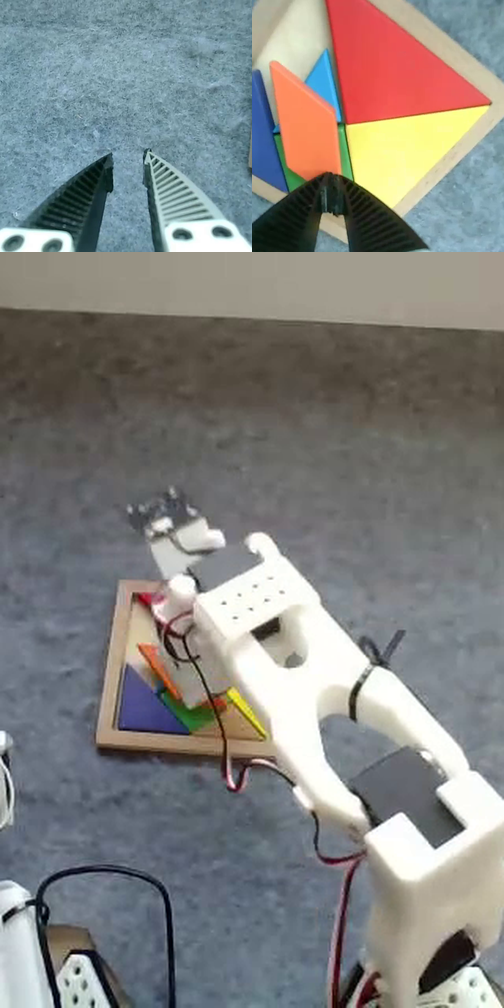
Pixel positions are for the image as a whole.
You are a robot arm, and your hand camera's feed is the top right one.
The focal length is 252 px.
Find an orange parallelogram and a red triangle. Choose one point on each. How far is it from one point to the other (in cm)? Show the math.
Orange parallelogram: pixel (307, 126), depth ~ 11.8 cm
Red triangle: pixel (388, 65), depth ~ 11.2 cm
Offset in the image plane ~ 4.6 cm
Depth offset = 11.8 - 11.2 = 0.6 cm
Distance = sqrt(offset in the image plane**2 + depth offset**2) = sqrt(4.6**2 + 0.6**2) = 4.6 cm
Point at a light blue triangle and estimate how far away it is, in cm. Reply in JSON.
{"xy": [325, 76], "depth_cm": 11.4}
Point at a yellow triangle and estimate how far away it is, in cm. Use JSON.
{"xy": [405, 149], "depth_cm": 12.6}
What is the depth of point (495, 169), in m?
0.139
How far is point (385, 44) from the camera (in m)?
0.110
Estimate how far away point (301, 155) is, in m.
0.125
